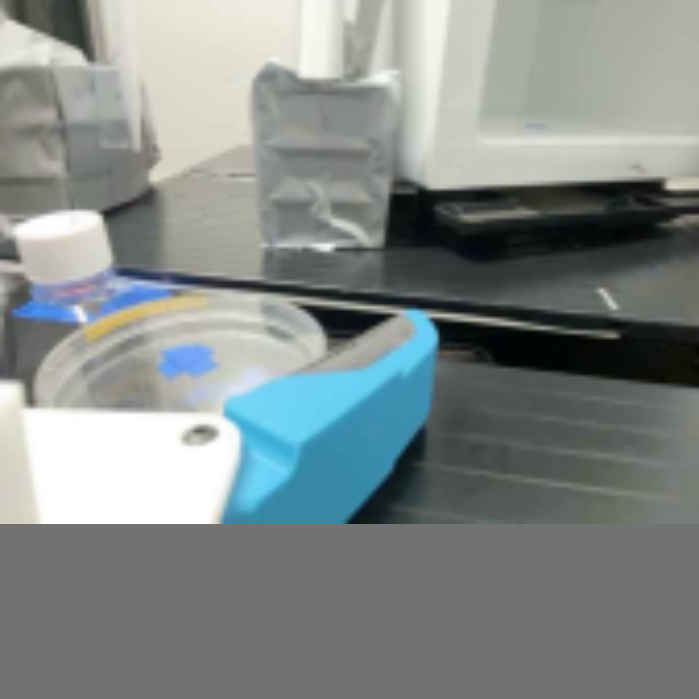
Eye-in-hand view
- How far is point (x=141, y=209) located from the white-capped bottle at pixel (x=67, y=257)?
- I get 203 mm.
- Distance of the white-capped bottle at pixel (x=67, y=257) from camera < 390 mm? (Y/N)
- Y
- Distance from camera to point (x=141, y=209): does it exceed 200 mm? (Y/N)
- Y
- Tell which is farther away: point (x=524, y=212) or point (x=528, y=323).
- The farther one is point (x=524, y=212).
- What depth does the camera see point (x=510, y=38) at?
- The depth is 634 mm.
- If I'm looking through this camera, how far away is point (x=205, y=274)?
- About 297 mm from the camera.
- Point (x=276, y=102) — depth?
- Somewhere near 304 mm.
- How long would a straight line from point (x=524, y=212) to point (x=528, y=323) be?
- About 122 mm.
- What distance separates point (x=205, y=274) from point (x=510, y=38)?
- approx 542 mm
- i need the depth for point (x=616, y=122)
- Looks like 528 mm.
